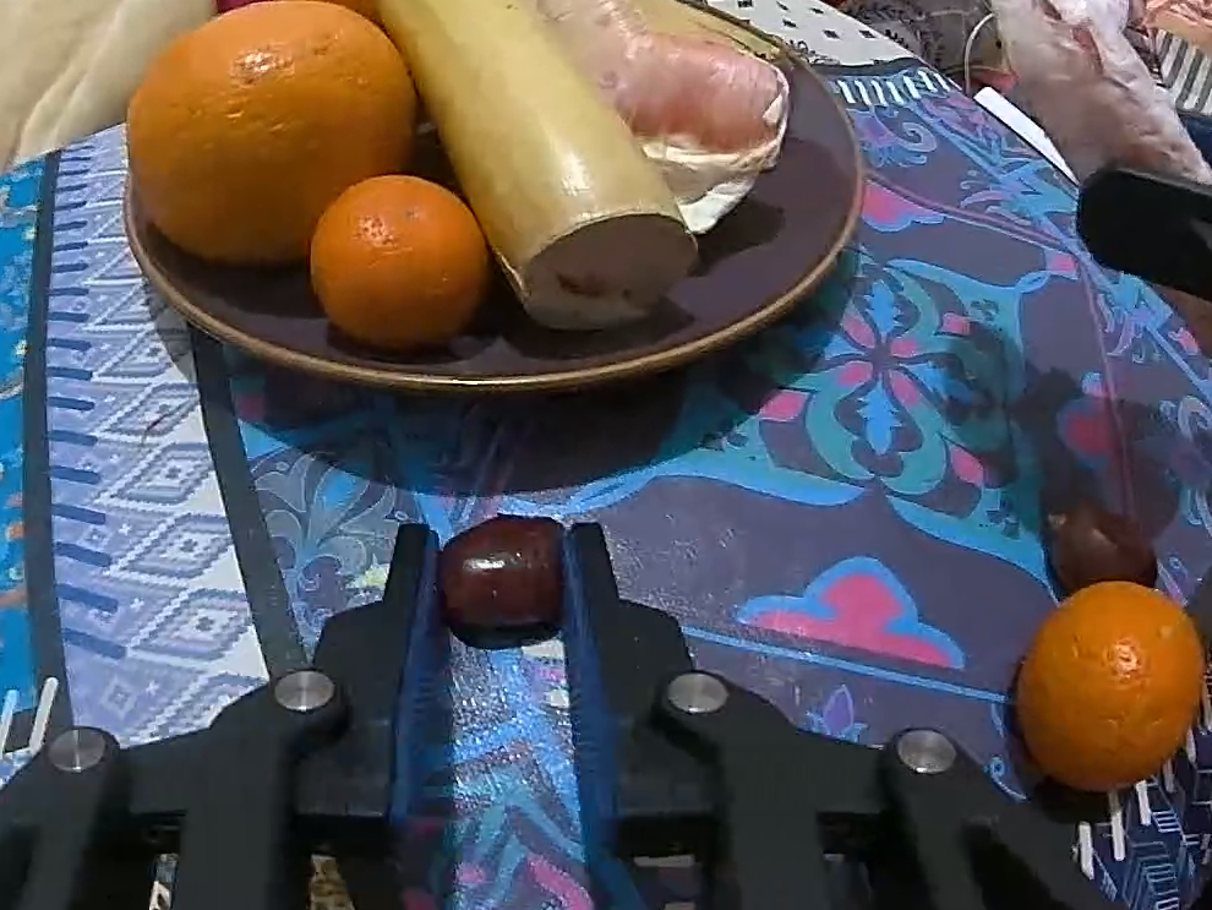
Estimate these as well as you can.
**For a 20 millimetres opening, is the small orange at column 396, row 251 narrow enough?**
Nope

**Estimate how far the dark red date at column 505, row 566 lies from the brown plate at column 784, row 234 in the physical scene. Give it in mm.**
Approximately 102 millimetres.

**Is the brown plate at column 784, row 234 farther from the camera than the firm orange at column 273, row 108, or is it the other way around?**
the brown plate

